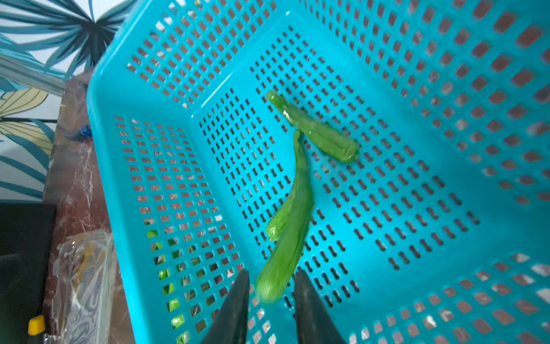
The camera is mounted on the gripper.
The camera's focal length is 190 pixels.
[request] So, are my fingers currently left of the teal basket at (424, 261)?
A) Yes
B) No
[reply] A) Yes
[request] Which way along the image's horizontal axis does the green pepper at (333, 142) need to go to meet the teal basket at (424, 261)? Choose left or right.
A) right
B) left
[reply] A) right
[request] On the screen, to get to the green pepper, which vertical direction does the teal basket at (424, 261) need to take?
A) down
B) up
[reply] B) up
